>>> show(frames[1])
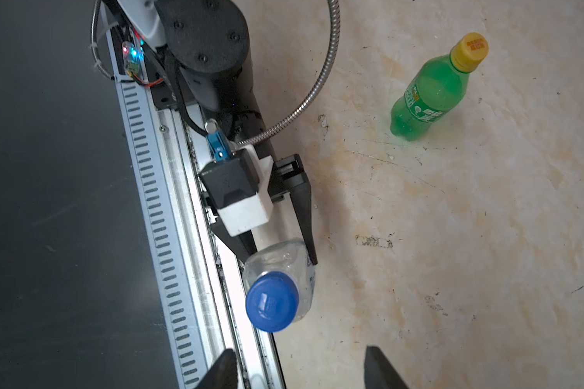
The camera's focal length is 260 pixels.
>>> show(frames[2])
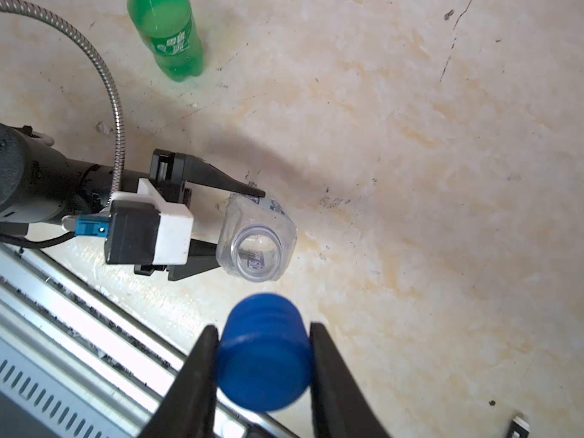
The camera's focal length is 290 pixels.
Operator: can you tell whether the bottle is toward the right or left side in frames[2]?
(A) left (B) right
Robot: A
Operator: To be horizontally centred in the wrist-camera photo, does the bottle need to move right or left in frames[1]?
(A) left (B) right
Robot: A
